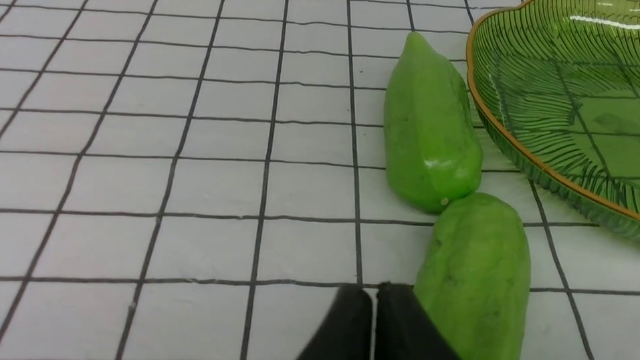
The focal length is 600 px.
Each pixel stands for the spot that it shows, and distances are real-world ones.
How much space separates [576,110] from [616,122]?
2.5cm

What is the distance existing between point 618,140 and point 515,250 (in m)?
0.162

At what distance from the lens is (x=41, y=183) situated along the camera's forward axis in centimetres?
30.8

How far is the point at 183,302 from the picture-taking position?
0.260 m

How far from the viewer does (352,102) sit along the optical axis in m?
0.369

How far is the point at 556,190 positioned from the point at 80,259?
221 mm

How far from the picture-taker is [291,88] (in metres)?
0.375

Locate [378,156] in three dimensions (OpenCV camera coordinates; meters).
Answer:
(0.033, -0.013, 0.333)

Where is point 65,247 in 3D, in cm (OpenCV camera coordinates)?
(-11.3, 3.0, 27.9)

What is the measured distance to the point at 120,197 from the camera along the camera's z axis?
0.303 m

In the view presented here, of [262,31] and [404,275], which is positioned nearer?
[404,275]

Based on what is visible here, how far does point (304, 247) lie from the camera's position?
28.4 centimetres

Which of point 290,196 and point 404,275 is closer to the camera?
point 404,275

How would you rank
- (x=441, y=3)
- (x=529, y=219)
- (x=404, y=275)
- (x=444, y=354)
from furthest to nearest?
(x=441, y=3)
(x=529, y=219)
(x=404, y=275)
(x=444, y=354)

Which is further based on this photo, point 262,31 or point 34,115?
point 262,31

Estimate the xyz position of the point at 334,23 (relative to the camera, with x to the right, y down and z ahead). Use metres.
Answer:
(0.010, -0.113, 0.436)

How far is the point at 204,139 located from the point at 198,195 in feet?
0.142

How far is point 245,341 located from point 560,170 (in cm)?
19.6

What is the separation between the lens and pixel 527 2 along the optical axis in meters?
0.400

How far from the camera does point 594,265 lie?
28.1 centimetres

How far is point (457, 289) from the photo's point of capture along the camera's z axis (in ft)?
0.709

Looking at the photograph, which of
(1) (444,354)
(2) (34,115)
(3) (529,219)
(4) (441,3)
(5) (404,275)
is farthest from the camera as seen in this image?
(4) (441,3)

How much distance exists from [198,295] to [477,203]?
0.127m
